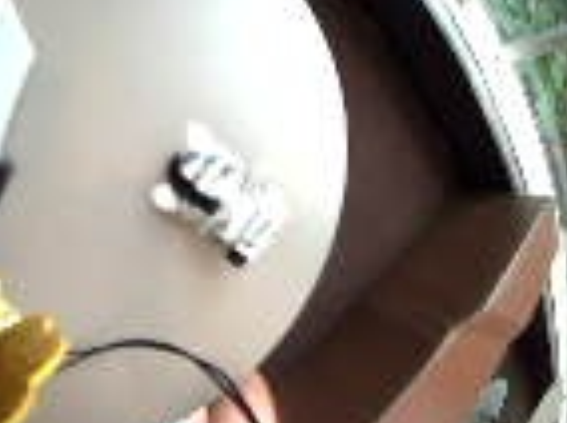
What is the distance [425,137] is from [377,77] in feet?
1.07

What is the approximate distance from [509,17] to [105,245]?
1493 mm

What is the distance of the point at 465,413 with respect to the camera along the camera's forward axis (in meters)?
0.76

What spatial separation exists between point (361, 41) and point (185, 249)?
1.09m

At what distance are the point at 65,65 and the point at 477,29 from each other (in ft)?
4.24

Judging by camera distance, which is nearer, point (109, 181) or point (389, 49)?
point (109, 181)

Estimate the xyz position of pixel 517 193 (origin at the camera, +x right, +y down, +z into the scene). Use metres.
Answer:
(0.928, -0.084, 1.006)

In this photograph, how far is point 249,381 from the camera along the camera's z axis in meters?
0.46

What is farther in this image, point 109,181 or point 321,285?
point 321,285

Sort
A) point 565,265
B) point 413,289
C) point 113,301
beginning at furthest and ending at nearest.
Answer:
1. point 565,265
2. point 413,289
3. point 113,301

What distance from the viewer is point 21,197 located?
12.12 inches

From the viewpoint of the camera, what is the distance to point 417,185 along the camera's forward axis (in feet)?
3.82

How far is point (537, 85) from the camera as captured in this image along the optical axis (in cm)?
97.2

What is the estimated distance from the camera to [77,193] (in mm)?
338

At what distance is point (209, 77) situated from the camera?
0.40 meters

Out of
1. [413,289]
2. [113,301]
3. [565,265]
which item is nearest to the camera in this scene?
[113,301]

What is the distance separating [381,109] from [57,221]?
1099mm

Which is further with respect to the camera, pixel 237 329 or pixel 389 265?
pixel 389 265

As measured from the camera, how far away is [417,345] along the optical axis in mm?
730

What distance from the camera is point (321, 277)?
1001 mm

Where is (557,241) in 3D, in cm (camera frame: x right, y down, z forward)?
(104.5, 9.9, 88.5)

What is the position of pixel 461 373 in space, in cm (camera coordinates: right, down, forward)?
(51.8, 46.8, 72.0)

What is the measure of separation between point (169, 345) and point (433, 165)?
3.979 ft
